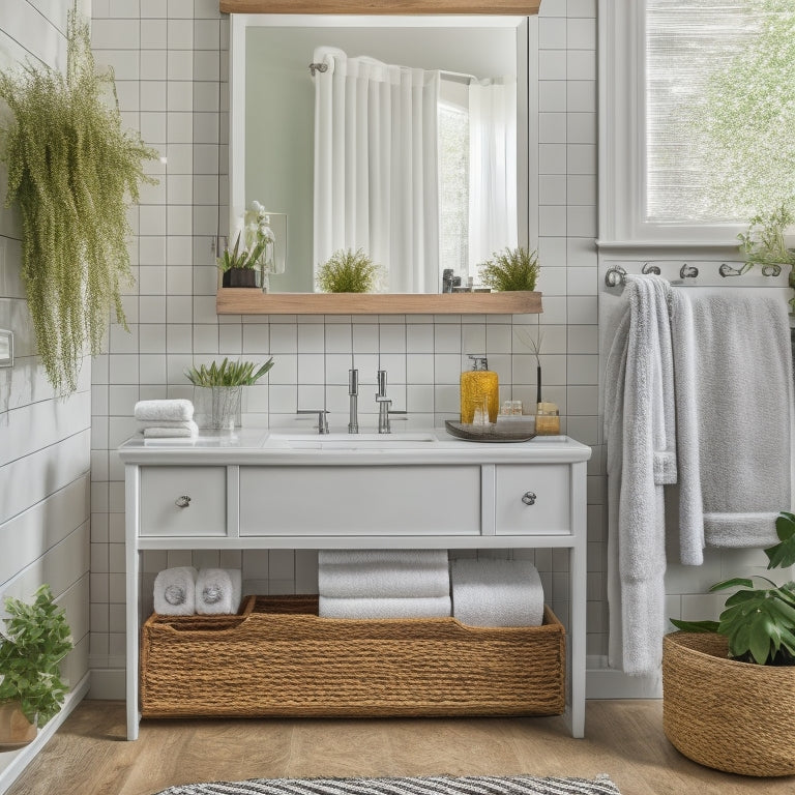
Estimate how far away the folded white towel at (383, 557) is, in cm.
234.2
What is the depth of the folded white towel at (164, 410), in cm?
227.7
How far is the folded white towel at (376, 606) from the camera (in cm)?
234.0
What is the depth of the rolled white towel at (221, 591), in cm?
236.5
